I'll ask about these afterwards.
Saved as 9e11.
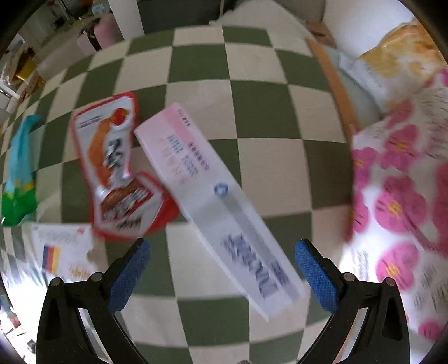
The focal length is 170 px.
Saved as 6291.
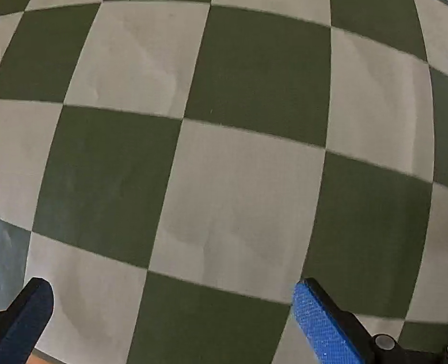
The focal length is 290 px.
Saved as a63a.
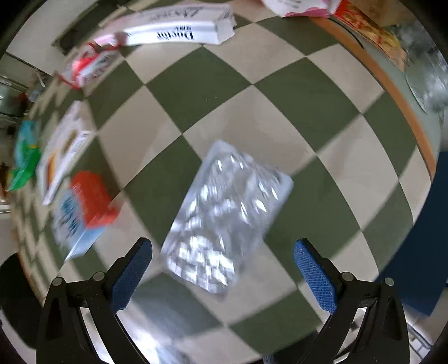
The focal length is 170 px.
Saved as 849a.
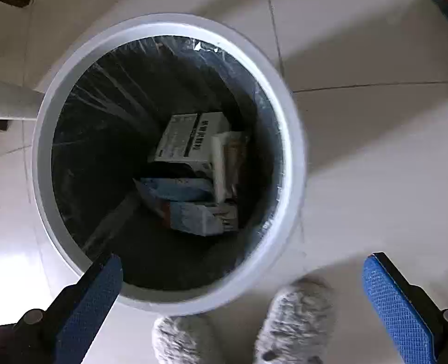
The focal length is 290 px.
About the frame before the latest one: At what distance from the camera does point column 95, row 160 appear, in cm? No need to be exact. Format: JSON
{"value_cm": 15}

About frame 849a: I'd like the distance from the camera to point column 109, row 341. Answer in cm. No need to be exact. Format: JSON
{"value_cm": 55}

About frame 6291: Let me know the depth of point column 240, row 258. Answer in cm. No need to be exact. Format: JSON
{"value_cm": 13}

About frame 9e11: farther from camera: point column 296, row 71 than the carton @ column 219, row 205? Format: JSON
{"value": true}

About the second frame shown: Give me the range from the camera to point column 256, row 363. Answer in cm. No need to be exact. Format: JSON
{"value_cm": 12}

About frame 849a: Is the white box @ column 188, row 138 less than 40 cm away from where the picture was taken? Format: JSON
{"value": true}

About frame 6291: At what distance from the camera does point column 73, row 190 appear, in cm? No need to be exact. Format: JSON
{"value_cm": 14}

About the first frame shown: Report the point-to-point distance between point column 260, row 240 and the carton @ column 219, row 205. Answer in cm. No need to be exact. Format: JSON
{"value_cm": 4}

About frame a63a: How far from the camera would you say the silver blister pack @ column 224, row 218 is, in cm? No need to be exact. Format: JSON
{"value_cm": 12}

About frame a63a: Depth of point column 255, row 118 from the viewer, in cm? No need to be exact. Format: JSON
{"value_cm": 13}

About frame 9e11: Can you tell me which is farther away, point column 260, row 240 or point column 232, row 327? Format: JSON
{"value": "point column 232, row 327"}

